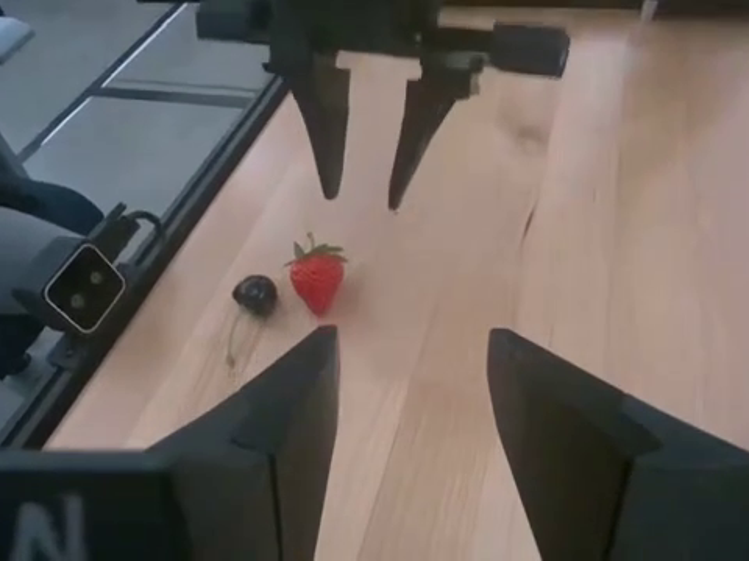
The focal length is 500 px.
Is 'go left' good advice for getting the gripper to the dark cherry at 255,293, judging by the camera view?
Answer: yes
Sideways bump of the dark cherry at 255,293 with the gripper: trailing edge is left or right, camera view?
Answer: right
